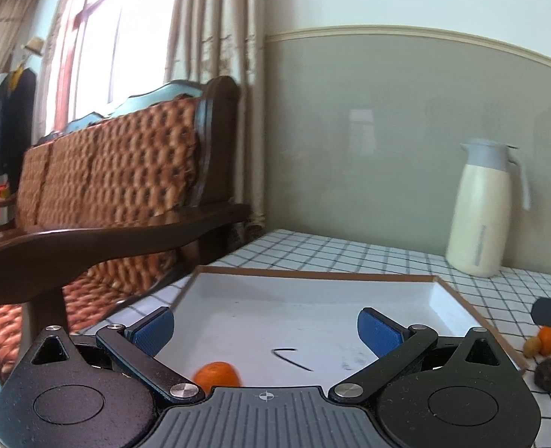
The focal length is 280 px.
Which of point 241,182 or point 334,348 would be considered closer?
point 334,348

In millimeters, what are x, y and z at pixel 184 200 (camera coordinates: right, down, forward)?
(-210, -57, 625)

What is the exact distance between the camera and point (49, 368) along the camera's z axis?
51 mm

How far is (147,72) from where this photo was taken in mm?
1013

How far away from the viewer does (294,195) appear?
0.745 meters

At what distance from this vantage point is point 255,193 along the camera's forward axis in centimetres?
74.6

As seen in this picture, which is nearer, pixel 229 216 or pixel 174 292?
pixel 174 292

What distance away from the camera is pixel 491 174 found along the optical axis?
1.368 feet

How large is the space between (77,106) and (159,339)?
6.310ft

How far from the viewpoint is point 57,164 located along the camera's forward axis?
957mm

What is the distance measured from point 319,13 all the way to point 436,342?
0.855 meters

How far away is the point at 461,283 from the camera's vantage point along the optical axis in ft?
1.395

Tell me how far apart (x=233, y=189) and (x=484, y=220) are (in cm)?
60.7

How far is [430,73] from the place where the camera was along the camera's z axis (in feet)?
1.756

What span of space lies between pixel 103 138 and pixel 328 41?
0.768 meters

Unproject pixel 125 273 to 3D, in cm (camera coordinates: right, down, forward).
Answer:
(-40.6, 12.9, 67.4)

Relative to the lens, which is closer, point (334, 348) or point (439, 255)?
point (334, 348)
